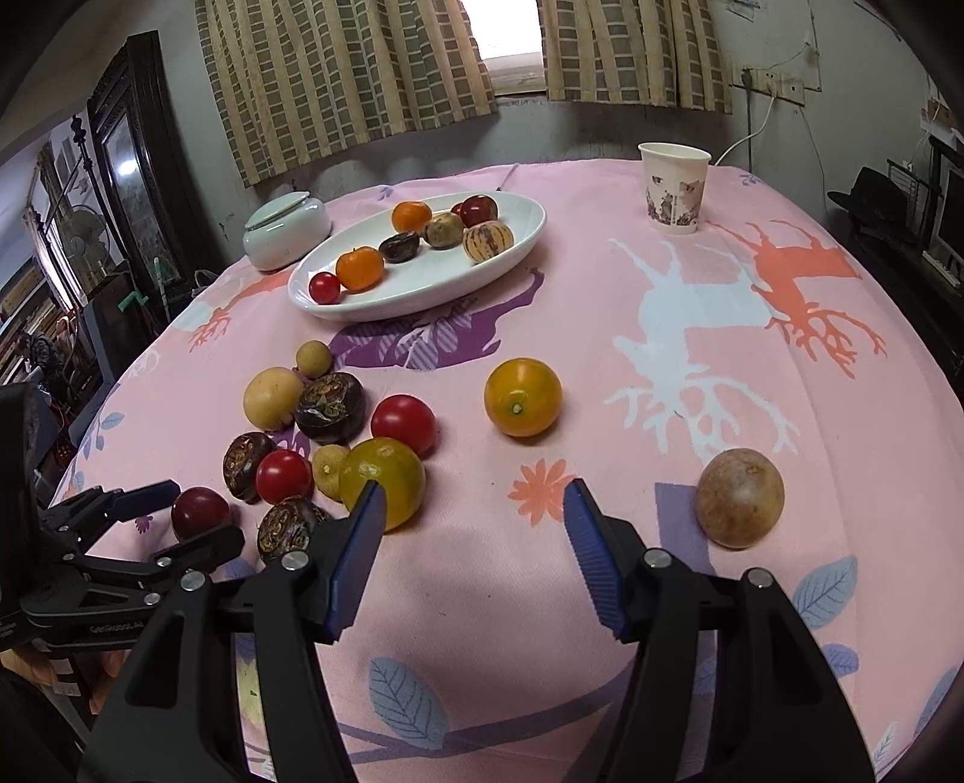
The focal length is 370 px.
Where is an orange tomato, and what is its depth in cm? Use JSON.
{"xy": [523, 393], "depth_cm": 16.3}
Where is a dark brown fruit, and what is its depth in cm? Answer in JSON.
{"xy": [289, 523], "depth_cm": 14.8}
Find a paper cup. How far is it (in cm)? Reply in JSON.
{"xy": [674, 170], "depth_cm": 25.1}
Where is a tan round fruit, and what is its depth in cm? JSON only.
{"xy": [741, 488], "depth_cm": 11.0}
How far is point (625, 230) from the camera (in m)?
0.316
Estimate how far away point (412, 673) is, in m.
0.113
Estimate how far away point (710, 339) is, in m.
0.198
